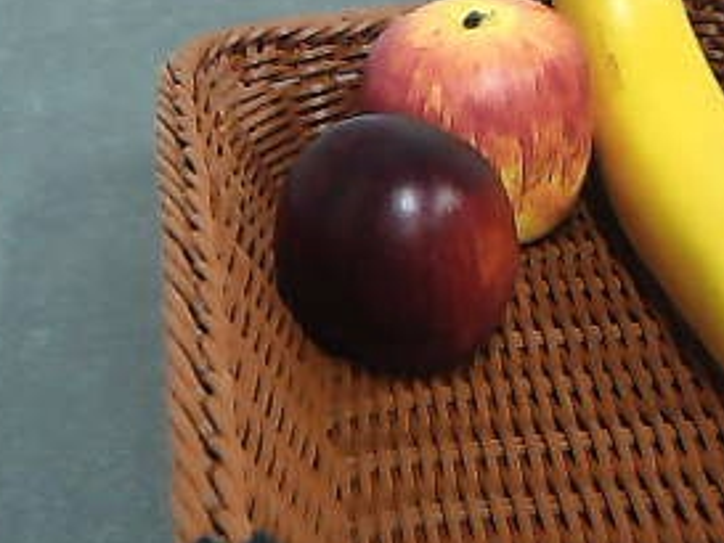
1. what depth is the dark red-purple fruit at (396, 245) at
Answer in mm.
298
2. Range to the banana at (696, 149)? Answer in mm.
343
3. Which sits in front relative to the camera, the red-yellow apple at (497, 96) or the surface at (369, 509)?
surface at (369, 509)
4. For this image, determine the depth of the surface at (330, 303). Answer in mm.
314
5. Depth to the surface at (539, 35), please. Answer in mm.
352
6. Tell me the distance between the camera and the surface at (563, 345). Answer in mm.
338
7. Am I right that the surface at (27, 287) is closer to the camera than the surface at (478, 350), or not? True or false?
false
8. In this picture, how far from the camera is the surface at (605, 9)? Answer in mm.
370
